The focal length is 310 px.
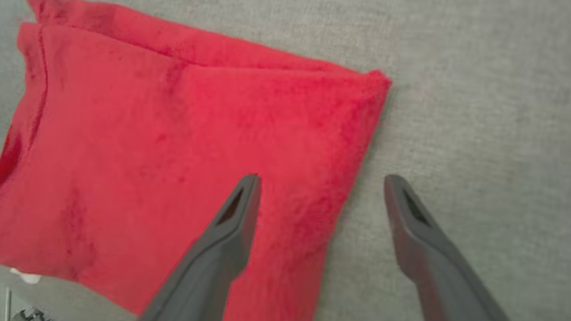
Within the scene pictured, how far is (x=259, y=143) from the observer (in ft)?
0.537

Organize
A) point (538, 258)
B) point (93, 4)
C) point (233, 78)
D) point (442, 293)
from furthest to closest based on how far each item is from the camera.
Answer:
point (93, 4) > point (233, 78) > point (538, 258) > point (442, 293)

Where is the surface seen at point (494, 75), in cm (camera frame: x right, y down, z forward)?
(9.8, -4.0, 13.8)

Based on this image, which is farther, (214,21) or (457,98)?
(214,21)

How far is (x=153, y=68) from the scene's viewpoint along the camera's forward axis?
0.182 m

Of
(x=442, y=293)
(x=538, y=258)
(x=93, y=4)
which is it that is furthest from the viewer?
(x=93, y=4)

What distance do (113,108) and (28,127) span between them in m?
0.063

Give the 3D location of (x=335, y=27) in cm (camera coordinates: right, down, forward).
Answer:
(2.7, -7.3, 17.0)

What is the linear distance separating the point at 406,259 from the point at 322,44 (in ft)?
0.412

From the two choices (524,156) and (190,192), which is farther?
(190,192)

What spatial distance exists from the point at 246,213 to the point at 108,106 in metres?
0.136

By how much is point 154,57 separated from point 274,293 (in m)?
0.144

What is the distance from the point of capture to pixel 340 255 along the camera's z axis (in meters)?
0.152

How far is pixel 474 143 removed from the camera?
13.6cm

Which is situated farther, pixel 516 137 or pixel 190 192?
pixel 190 192

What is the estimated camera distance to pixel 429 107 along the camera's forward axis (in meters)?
0.145

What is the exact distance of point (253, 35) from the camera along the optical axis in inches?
7.33

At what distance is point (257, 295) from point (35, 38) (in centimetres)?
20.9

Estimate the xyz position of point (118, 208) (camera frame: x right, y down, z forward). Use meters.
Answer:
(-0.092, 0.027, 0.182)

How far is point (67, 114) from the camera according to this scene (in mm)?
193

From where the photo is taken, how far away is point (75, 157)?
18.8 centimetres

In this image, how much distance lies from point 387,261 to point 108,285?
0.155 meters

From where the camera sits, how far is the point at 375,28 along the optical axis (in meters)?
0.162
